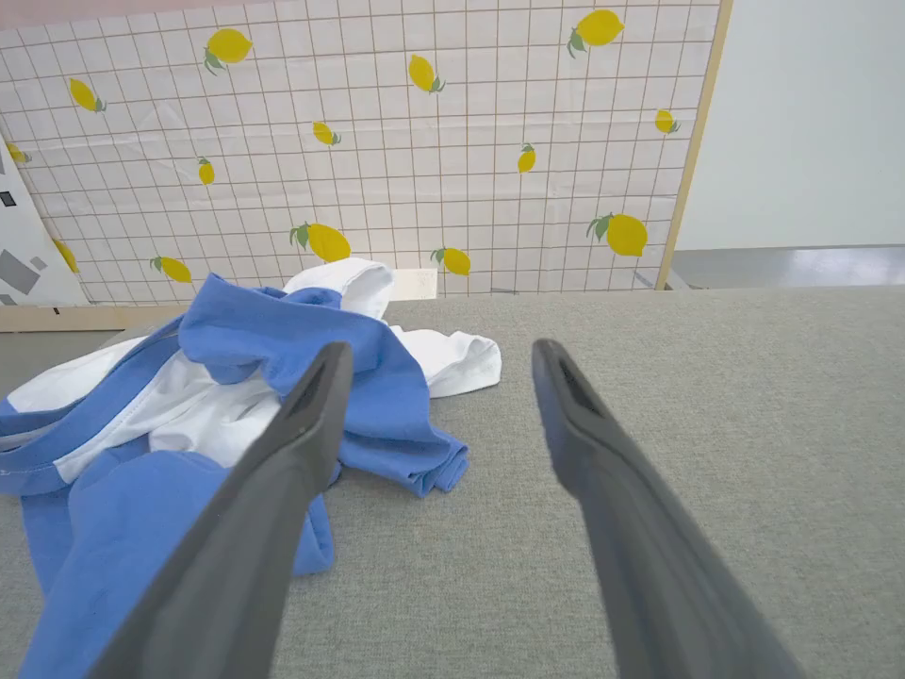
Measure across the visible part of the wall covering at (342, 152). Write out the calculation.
True size ≈ 122.0 cm
Opposite edges: (12, 152), (686, 152)
Size in the image = 686 − 12 = 674 px
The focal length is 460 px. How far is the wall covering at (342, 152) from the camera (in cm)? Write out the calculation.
Depth = focal length × true size / size in the image = 460 × 122.0 / 674 = 83.3 cm
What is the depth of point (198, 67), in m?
0.741
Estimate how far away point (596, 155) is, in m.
0.799
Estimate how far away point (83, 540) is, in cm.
19.1
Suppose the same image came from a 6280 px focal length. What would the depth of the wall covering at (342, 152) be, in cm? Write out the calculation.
Depth = focal length × true size / size in the image = 6280 × 122.0 / 674 = 1136.7 cm
